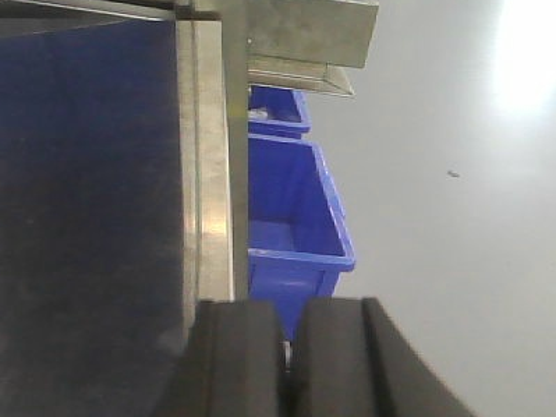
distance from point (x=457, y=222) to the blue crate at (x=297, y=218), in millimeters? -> ~634 millimeters
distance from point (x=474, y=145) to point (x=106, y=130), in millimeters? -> ~1720 millimeters
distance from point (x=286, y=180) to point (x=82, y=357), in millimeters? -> ~897 millimeters
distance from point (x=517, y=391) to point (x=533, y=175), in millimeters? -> ~790 millimeters
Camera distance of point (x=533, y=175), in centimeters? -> ~187.4 centimeters
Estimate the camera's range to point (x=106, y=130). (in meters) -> ~0.423 meters
